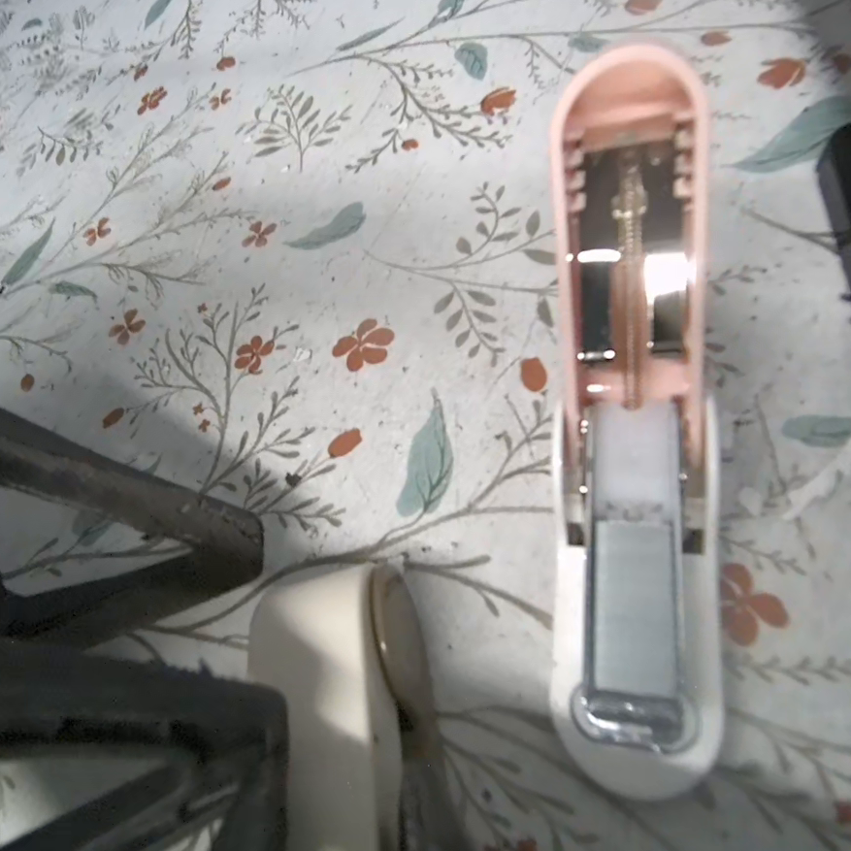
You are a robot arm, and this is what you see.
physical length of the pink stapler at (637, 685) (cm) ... 11
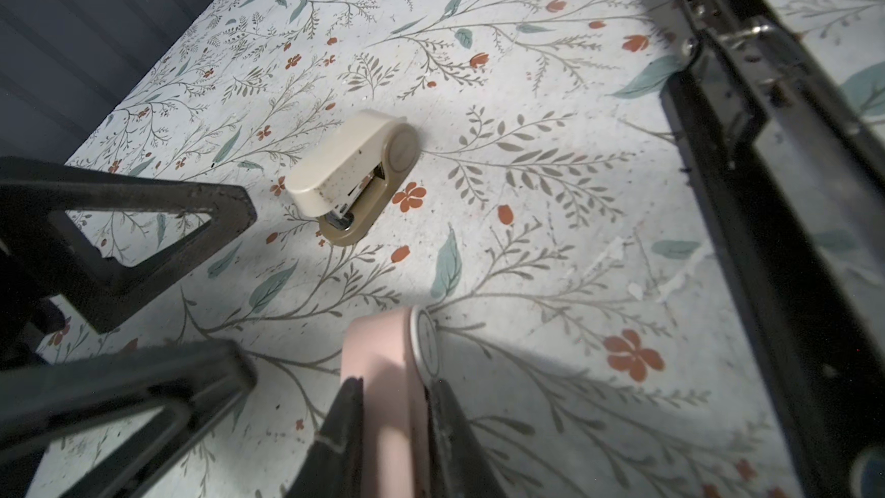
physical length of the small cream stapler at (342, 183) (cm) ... 6
